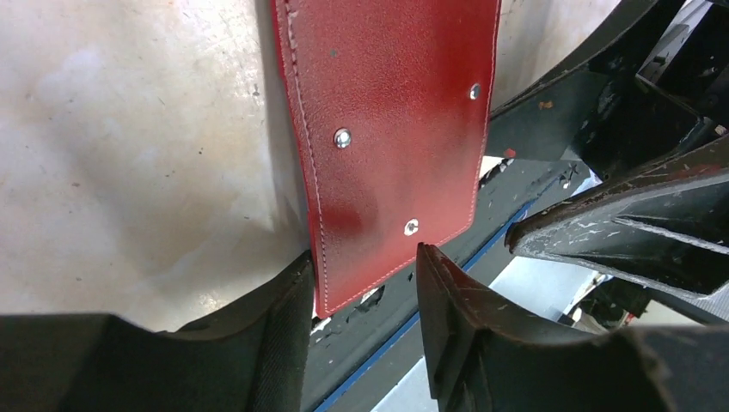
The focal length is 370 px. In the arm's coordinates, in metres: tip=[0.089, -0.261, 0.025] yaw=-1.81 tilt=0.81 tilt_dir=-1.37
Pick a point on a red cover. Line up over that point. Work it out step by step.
Red cover: pixel (386, 59)
Where the gripper would land: (360, 247)
Gap right in the image ≈ 0.014 m
Gap up in the image ≈ 0.071 m
Image right, in the arm's axes = (cos(yaw), sin(yaw)) = (cos(-1.81), sin(-1.81)) = (-0.237, -0.972)
Image up, in the arm's axes = (-sin(yaw), cos(yaw)) = (0.972, -0.237)
Move = gap right × image right + gap up × image up = 0.014 × (-0.237, -0.972) + 0.071 × (0.972, -0.237) = (0.066, -0.030) m
New position = tip + move = (0.089, -0.261) + (0.066, -0.030) = (0.155, -0.291) m
Length of the move = √(0.066² + (-0.030)²) = 0.072 m
Lined up before the move (within 0.02 m)? 0.072 ≥ 0.02, so no
